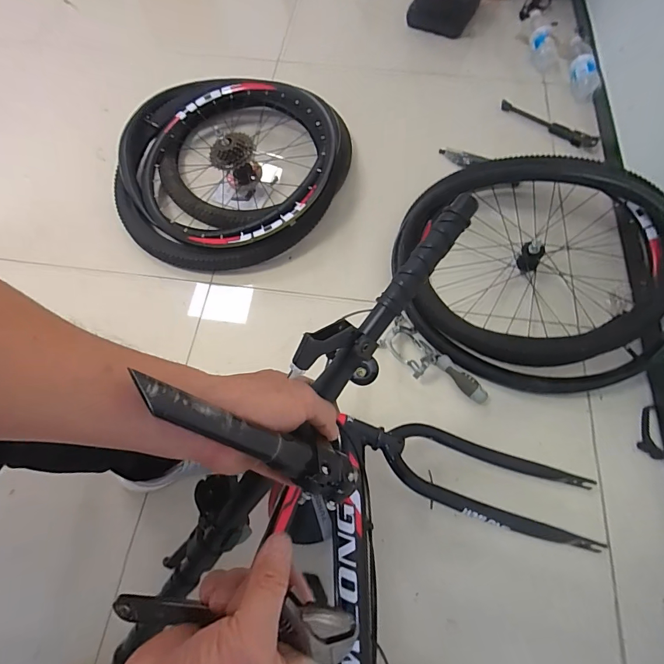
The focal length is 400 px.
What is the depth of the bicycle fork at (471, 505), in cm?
62.3
